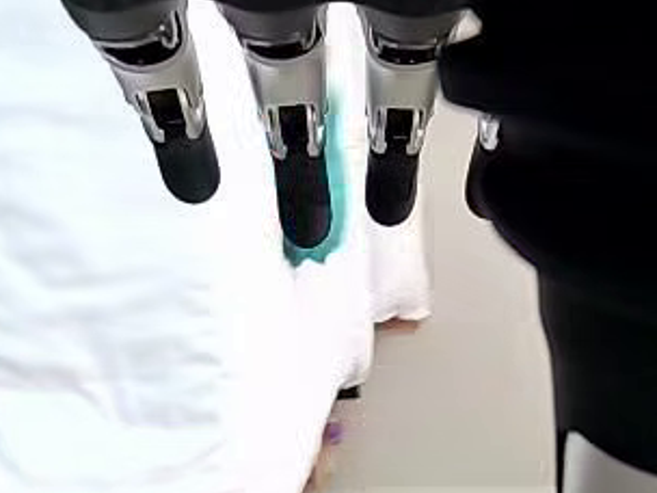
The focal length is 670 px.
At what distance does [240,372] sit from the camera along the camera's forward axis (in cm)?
56.8

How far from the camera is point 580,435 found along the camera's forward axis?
0.068 metres

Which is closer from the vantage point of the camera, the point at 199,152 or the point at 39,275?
the point at 199,152

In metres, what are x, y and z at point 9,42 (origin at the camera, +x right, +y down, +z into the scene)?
(-0.231, -0.146, 0.537)

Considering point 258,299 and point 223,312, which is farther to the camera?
point 258,299

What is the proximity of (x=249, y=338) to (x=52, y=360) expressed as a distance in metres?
0.154

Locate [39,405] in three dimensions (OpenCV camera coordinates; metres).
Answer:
(-0.226, 0.126, 0.541)

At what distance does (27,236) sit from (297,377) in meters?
0.294

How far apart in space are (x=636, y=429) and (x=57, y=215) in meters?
0.532

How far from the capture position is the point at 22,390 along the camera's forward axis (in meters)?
0.540

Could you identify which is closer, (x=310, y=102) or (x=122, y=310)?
(x=310, y=102)

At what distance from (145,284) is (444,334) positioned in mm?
1308

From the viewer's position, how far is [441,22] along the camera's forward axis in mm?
122

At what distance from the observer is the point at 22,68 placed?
537mm

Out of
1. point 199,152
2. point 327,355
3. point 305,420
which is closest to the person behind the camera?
point 199,152

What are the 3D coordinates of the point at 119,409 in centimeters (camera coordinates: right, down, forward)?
(-16.7, 13.2, 54.7)

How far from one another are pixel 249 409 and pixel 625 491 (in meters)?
0.539

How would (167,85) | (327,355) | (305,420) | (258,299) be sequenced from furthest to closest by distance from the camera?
(327,355) > (305,420) > (258,299) > (167,85)

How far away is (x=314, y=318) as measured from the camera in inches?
30.35

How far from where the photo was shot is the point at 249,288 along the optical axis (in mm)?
593

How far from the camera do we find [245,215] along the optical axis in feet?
1.939

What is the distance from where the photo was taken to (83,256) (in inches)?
21.23

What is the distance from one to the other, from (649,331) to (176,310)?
51.5cm
